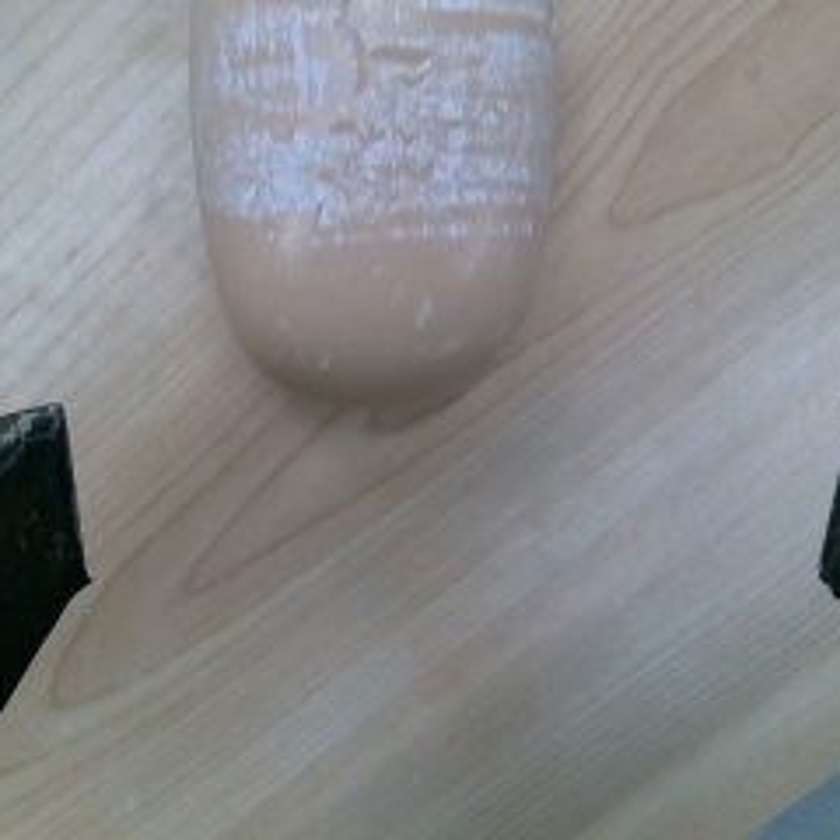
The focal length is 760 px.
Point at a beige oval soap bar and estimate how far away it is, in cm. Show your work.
Position in the image: (372, 103)
Opposite edges: (201, 203), (547, 203)
Span in pixels = 547 − 201 = 346 px
Actual span ≈ 5.4 cm
Depth = focal length × actual span ÷ span in pixels = 760 × 5.4 ÷ 346 = 11.9 cm
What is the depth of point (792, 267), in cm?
14.3
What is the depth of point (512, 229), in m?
0.117
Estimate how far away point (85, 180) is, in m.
0.138
